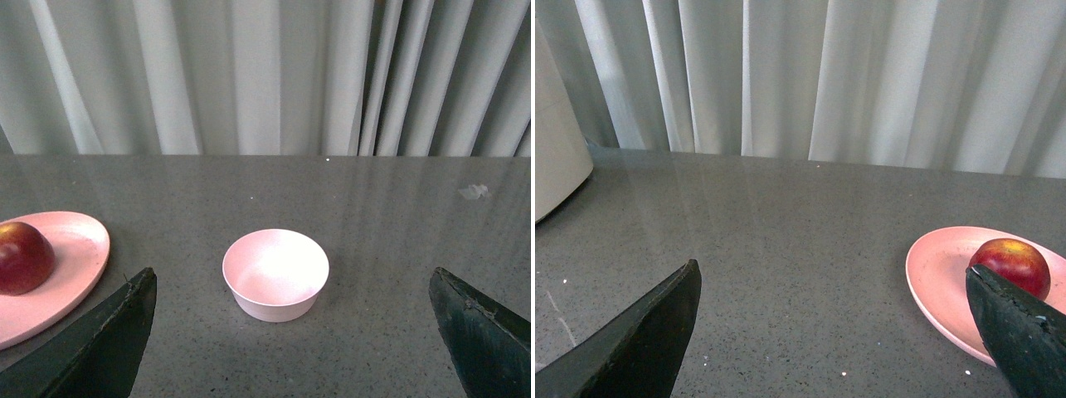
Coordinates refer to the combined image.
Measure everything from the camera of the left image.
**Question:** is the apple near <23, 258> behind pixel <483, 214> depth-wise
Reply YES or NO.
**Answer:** NO

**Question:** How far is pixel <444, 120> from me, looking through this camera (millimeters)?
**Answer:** It's about 675 mm away.

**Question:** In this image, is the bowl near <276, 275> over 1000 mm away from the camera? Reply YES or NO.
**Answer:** NO

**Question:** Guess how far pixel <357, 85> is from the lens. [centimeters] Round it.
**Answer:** 61 cm, roughly.

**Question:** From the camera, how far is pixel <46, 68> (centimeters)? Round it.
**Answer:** Approximately 64 cm.

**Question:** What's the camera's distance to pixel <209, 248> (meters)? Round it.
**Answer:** The camera is 0.47 m from pixel <209, 248>.

